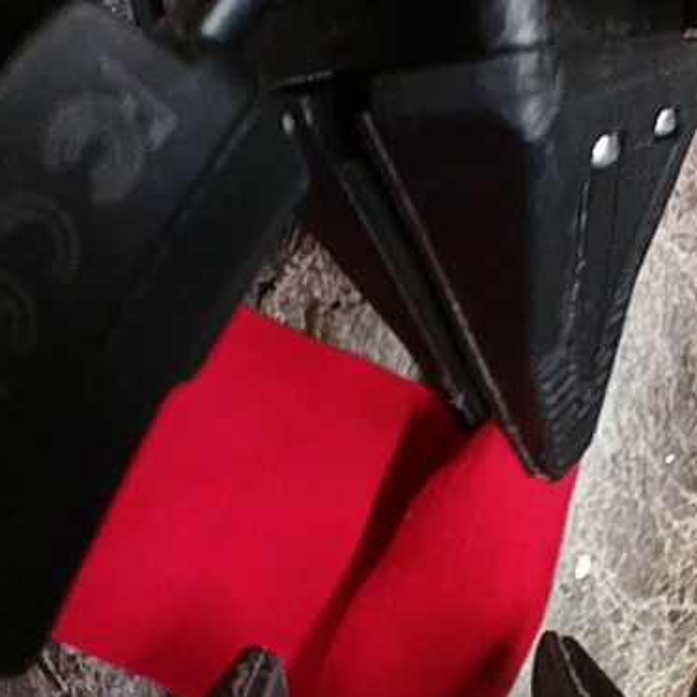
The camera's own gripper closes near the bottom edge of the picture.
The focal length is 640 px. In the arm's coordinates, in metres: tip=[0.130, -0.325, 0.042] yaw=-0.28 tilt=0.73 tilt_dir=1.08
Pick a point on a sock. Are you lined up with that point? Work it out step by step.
Sock: pixel (374, 535)
Where the gripper would land, going straight down: (399, 655)
Offset right in the picture ≈ -0.002 m
Offset up in the picture ≈ 0.020 m
Picture right, in the arm's axes = (cos(yaw), sin(yaw)) = (cos(-0.28), sin(-0.28)) = (0.961, -0.276)
Picture up, in the arm's axes = (-sin(yaw), cos(yaw)) = (0.276, 0.961)
Move = offset right * picture right + offset up * picture up = -0.002 * (0.961, -0.276) + 0.020 * (0.276, 0.961) = (0.004, 0.020) m
Goal = tip + move = (0.130, -0.325) + (0.004, 0.020) = (0.134, -0.305) m
Length of the move = sqrt(0.004^2 + 0.020^2) = 0.02040 m
Lined up (within 0.02 m)? 0.02040 >= 0.02, so no
